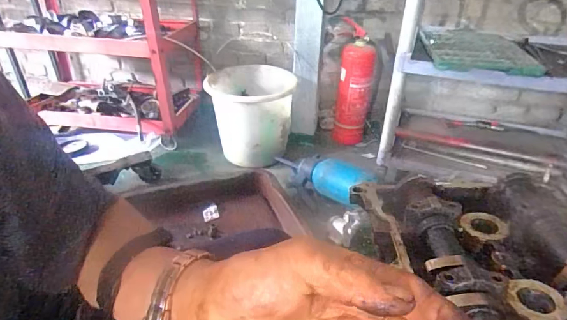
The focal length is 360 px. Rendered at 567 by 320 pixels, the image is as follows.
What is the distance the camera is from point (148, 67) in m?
1.687

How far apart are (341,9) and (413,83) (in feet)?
1.349

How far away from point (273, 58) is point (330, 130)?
388mm

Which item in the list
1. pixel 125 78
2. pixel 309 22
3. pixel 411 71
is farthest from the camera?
pixel 125 78

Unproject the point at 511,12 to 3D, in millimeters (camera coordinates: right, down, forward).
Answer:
(833, -538, 1322)

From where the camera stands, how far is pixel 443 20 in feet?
4.536

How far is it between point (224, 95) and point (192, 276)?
1.026m

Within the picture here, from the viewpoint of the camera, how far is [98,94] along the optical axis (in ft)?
5.078

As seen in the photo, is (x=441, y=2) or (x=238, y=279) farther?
(x=441, y=2)

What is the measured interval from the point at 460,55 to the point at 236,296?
105.4 cm

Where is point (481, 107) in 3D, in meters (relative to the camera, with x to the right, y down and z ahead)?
(0.832, -0.220, 1.518)

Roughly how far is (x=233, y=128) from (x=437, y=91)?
35.54 inches

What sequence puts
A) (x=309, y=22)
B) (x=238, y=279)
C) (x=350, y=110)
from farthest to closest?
(x=350, y=110) → (x=309, y=22) → (x=238, y=279)

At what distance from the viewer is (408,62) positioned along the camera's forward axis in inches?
41.11

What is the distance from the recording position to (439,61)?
0.978 meters

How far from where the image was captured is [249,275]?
0.580 ft

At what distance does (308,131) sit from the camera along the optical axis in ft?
4.914

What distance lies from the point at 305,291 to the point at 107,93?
1600mm

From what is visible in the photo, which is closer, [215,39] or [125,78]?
[215,39]

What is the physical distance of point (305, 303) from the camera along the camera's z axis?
17.9cm

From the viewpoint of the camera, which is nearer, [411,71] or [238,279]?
[238,279]

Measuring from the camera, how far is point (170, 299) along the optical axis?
21.2cm

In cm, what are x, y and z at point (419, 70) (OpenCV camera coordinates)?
(38.8, -25.5, 103.6)
